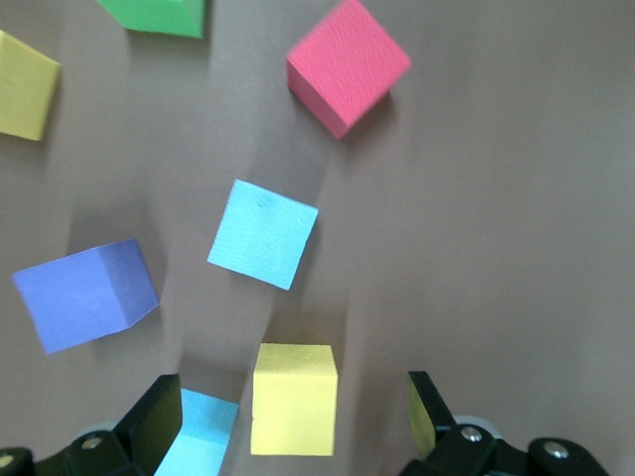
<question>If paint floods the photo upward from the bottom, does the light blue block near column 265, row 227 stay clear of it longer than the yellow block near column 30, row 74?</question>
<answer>no</answer>
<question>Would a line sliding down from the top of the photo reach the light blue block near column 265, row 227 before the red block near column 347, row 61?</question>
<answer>no</answer>
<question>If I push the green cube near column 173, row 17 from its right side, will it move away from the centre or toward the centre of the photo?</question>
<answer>away from the centre</answer>
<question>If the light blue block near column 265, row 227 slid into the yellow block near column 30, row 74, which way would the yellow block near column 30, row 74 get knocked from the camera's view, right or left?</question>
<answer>left</answer>
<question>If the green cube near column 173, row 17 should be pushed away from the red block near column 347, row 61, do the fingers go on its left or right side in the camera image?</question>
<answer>right</answer>
